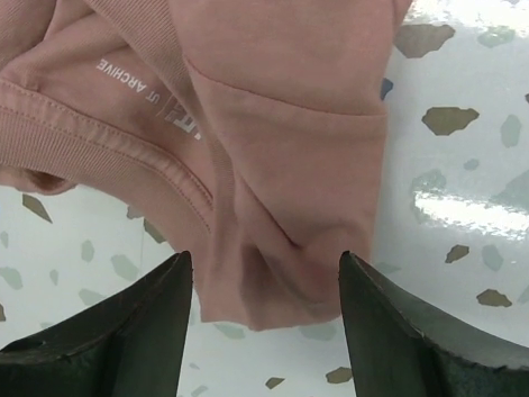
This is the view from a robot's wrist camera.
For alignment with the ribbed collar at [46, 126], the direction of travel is left.
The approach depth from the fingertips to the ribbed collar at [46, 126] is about 0.038 metres.
